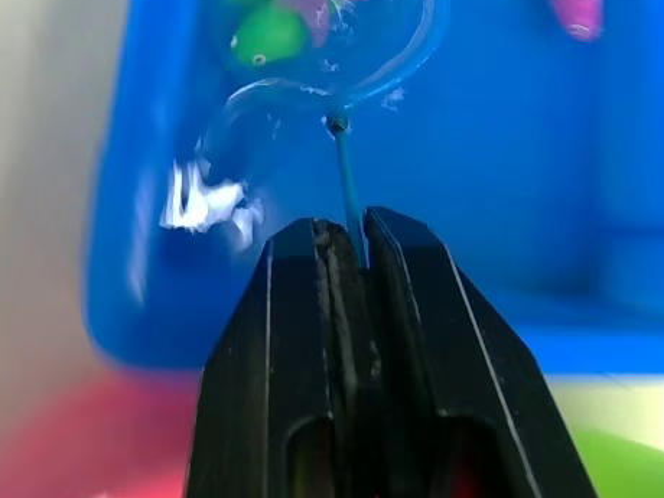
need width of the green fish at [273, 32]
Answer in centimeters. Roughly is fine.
about 2 cm
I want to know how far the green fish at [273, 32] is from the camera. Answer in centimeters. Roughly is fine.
about 15 cm
